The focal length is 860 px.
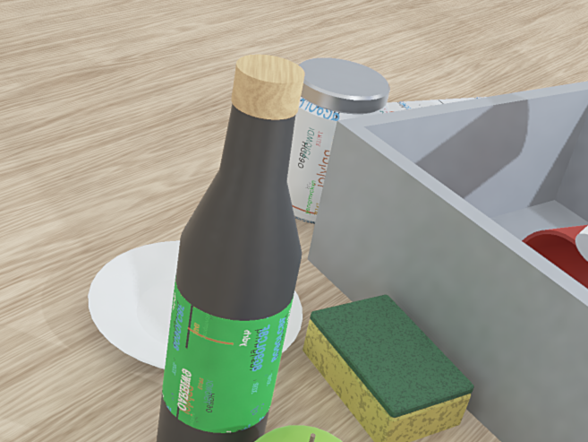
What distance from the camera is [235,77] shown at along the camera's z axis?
37.3 centimetres

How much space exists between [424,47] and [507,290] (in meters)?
0.681

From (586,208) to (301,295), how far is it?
0.319 m

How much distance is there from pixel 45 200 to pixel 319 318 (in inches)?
10.10

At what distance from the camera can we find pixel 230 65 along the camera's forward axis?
97.0 centimetres

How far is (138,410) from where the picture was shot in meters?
0.508

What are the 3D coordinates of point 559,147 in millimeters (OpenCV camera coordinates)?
(240, -66, 775)

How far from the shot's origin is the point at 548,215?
792 mm

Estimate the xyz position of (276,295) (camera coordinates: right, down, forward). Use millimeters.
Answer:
(-8, 35, 411)

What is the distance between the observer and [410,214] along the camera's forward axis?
0.564m

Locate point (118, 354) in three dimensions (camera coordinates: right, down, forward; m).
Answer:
(-0.110, 0.084, 0.545)

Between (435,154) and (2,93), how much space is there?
415mm

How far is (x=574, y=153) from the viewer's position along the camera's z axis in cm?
79.3

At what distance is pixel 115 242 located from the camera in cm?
64.7

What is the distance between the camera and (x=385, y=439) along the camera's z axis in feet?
1.659

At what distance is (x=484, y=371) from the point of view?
536 millimetres

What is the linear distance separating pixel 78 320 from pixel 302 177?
8.55 inches
